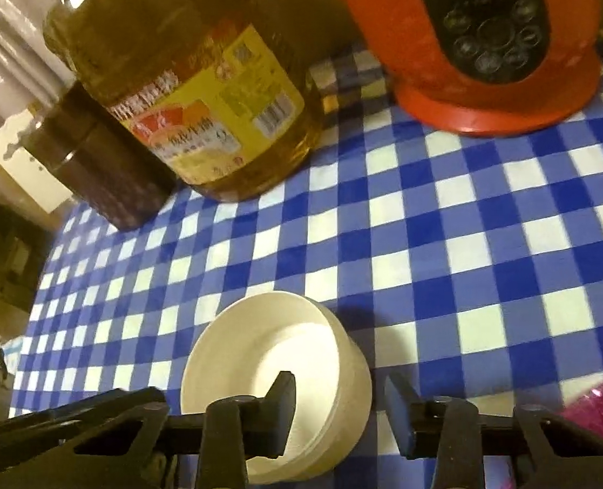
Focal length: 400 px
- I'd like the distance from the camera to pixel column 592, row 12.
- approx. 20.4 centimeters
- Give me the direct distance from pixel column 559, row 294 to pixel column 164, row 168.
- approx. 46.2 centimeters
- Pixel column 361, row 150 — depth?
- approx. 36.1 centimeters
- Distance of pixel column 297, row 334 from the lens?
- approx. 27.7 centimeters
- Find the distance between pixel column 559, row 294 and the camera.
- approx. 20.5 centimeters
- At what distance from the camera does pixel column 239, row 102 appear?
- approx. 31.6 centimeters
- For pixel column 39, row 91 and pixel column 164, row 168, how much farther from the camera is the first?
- approx. 76.6 centimeters
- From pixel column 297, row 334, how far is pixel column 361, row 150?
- approx. 18.1 centimeters
